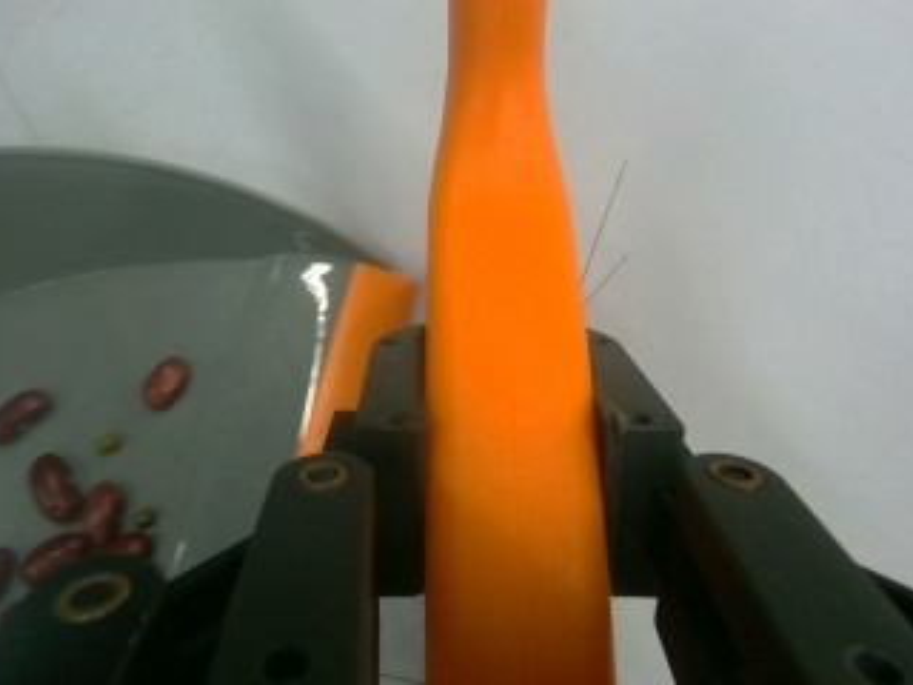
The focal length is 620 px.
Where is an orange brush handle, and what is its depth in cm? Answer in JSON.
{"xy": [517, 566], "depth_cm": 7.4}
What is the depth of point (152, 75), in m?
0.18
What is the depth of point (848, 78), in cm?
18.2
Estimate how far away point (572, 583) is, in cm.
7.3
